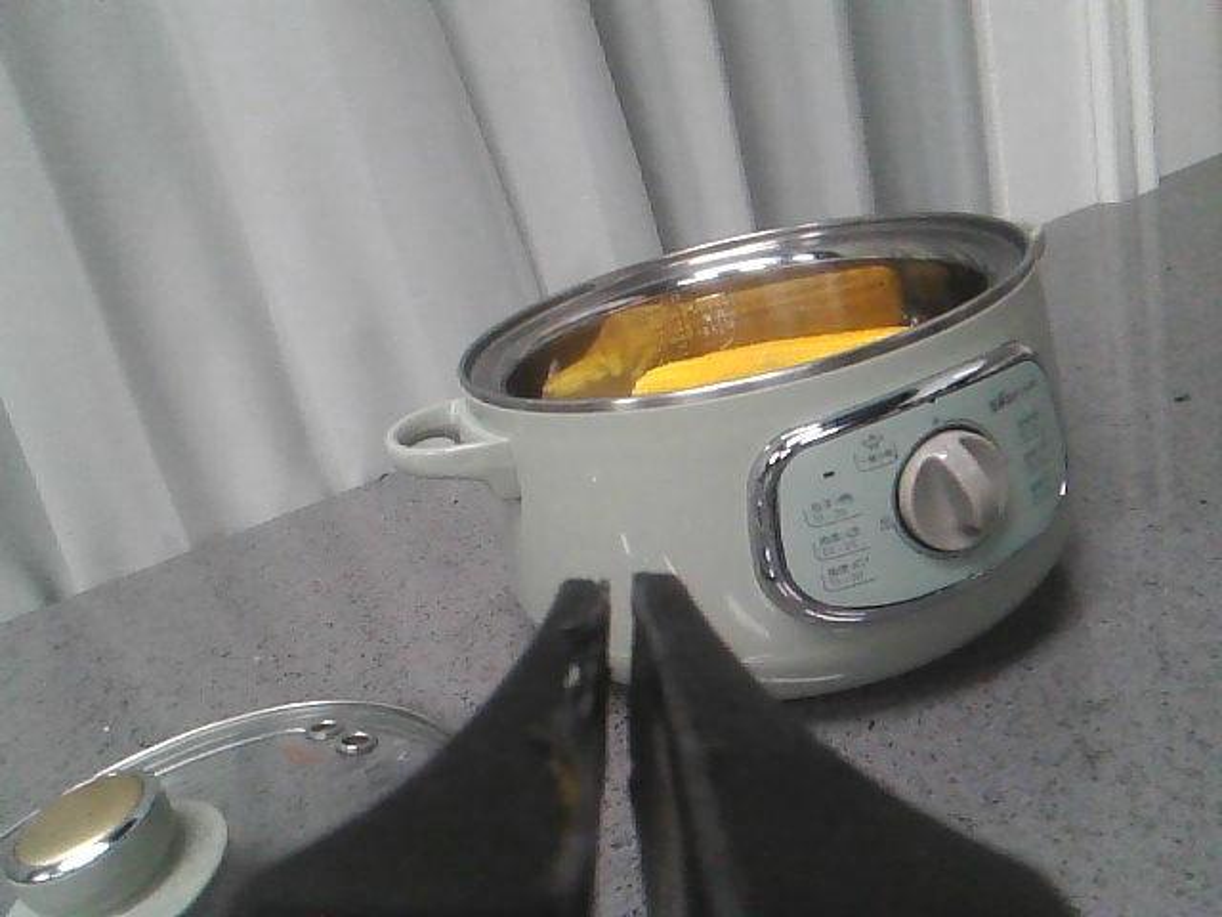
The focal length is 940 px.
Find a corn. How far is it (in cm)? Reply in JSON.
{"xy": [676, 325], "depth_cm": 50.4}
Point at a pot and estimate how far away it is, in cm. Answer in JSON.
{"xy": [799, 421], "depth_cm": 29.8}
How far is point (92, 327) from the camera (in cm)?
60.9
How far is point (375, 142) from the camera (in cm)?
63.8
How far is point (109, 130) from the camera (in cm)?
60.3
